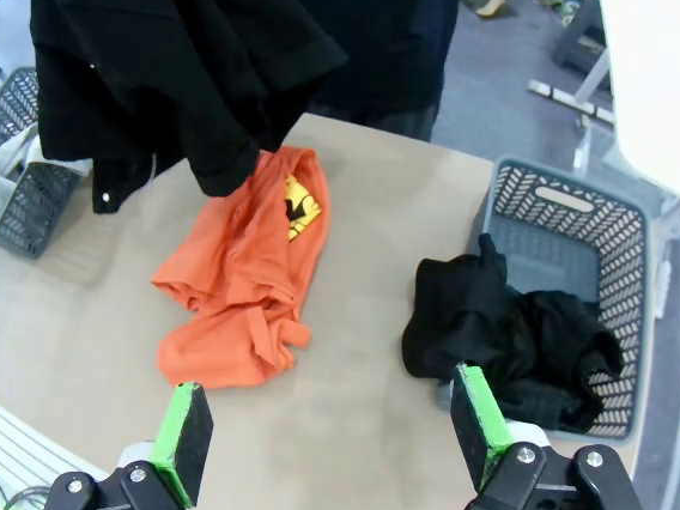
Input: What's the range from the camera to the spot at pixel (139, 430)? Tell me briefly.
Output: Around 48.5 cm.
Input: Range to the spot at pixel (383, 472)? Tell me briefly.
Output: It's about 46.9 cm away.
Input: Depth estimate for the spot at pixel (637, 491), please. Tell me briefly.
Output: 116.9 cm or so.
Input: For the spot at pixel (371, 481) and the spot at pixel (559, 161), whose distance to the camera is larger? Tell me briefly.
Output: The spot at pixel (559, 161) lies farther out.
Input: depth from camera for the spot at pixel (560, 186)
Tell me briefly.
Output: 49.3 cm.
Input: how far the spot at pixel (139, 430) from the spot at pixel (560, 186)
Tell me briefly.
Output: It's about 61.8 cm.
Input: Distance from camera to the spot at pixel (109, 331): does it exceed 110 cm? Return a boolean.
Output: False
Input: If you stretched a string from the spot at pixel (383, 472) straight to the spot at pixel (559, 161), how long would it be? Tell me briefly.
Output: Around 166.7 cm, point to point.
